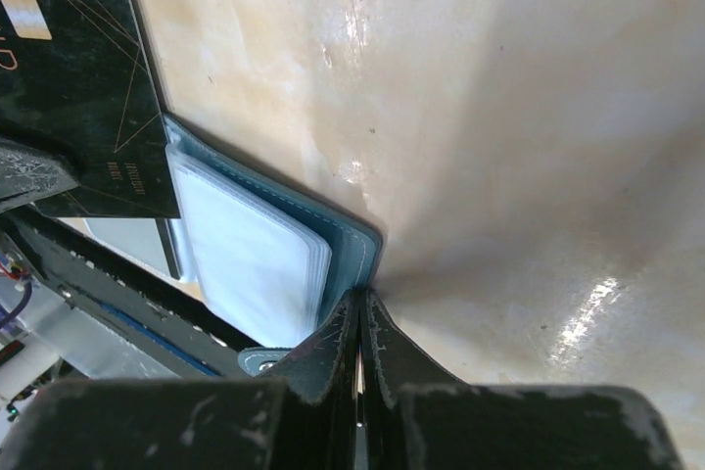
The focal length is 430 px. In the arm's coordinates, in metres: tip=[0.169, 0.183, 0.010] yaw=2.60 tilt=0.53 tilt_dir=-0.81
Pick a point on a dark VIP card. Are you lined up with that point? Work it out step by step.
Dark VIP card: at (53, 70)
Spot straight below the gripper: (362, 294)
Error right in the picture: about -0.094 m
Error up in the picture: about 0.068 m
Picture right, in the arm's axes = (cos(yaw), sin(yaw)) = (cos(2.60), sin(2.60)) = (-0.857, 0.516)
Picture up, in the arm's axes = (-sin(yaw), cos(yaw)) = (-0.516, -0.857)
Move = error right * picture right + error up * picture up = -0.094 * (-0.857, 0.516) + 0.068 * (-0.516, -0.857) = (0.045, -0.107) m
New position = tip + move = (0.169, 0.183) + (0.045, -0.107) = (0.214, 0.076) m
Length of the move = sqrt(0.045^2 + (-0.107)^2) = 0.116 m
Lined up (within 0.02 m)? 0.116 >= 0.02, so no
